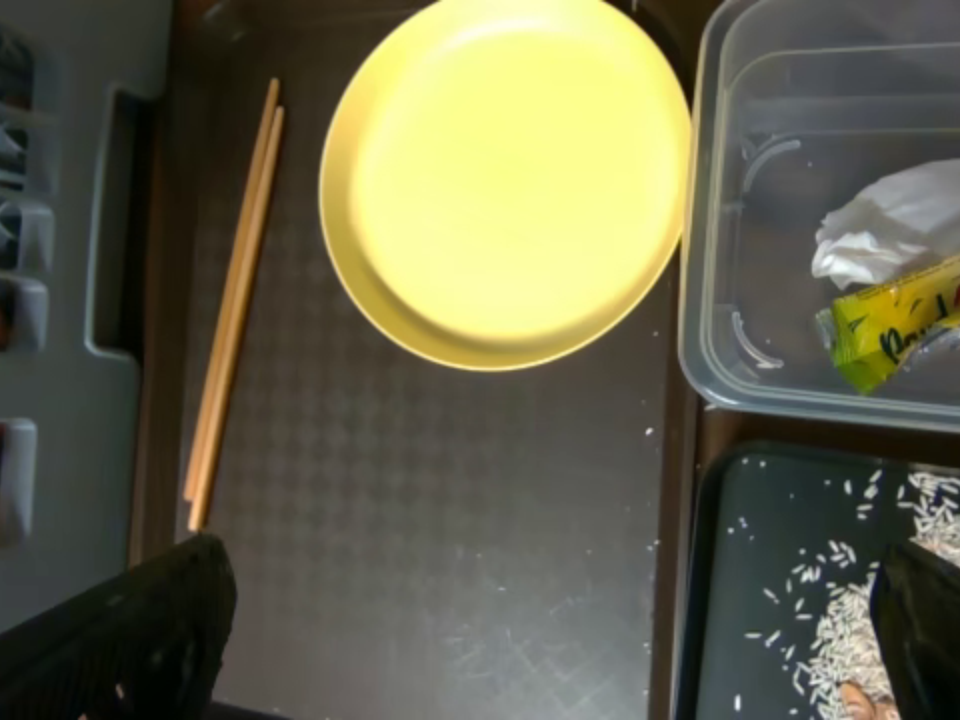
Operator: What's the left-right and up-down distance between where the gripper is pointing and the yellow plate at (503, 173)?
Robot: For a straight-on approach to the yellow plate at (503, 173), shift the end effector 22 millimetres left and 20 millimetres up.
Operator: Which way should the end effector shift to line up with the black tray at (765, 489), left or right?
Robot: Measured against the claw, the black tray at (765, 489) lies right.
Operator: How much more must the gripper move forward for its fingers to be level with the black tray at (765, 489)?
Robot: Only counting the approach direction, the black tray at (765, 489) is forward of the fingertip plane by 168 millimetres.
